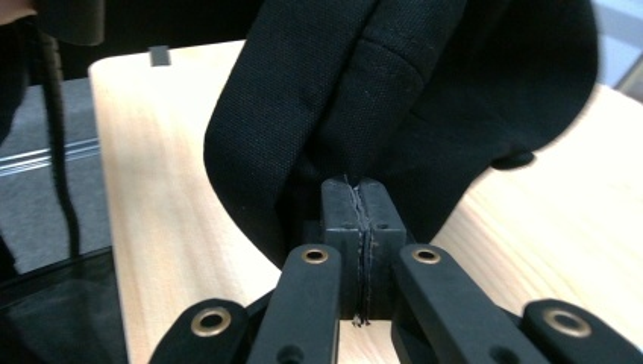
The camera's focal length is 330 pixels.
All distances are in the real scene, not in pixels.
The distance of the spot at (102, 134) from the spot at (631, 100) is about 24.0 inches.
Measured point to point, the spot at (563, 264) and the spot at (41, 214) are 51.0 inches apart.
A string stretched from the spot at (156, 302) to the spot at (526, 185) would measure 11.9 inches.
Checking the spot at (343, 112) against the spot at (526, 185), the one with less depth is the spot at (343, 112).
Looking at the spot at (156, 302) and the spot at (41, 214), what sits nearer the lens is the spot at (156, 302).
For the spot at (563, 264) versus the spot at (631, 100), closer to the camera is the spot at (563, 264).
